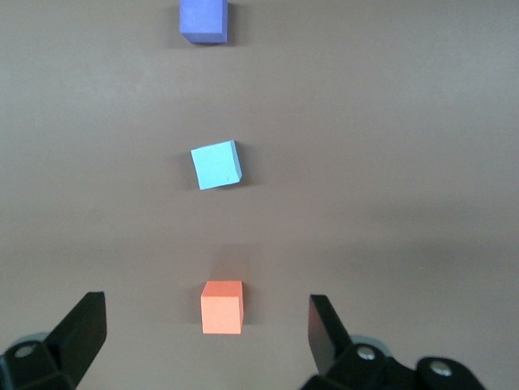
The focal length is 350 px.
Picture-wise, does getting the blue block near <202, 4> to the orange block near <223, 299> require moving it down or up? down
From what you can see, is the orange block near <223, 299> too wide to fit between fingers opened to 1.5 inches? yes
